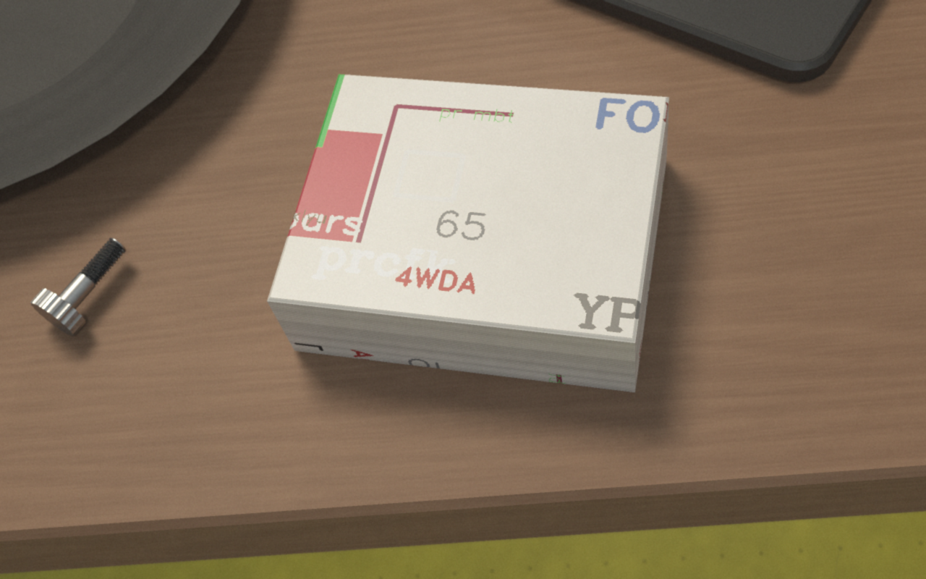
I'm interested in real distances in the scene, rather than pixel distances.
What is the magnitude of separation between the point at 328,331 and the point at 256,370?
0.027 meters

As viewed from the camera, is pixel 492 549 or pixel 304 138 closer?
pixel 304 138

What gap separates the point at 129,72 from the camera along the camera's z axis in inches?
13.62

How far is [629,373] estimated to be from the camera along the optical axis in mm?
278

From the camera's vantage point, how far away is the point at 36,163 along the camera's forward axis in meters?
0.324

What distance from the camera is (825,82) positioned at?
0.328 meters

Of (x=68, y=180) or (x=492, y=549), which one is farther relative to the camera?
(x=492, y=549)

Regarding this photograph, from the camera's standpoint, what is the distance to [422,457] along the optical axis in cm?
28.6

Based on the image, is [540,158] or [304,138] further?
[304,138]

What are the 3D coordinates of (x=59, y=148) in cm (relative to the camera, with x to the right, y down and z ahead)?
(-11.4, -4.0, 32.7)

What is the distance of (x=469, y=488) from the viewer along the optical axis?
0.280 meters

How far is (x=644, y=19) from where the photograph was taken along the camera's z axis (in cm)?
34.0

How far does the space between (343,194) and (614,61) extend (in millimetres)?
99

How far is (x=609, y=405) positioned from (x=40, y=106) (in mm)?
197

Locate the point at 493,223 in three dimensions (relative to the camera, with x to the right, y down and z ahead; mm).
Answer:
(7, -16, 284)

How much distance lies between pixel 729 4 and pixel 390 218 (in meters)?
0.125

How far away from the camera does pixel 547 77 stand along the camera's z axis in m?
0.342
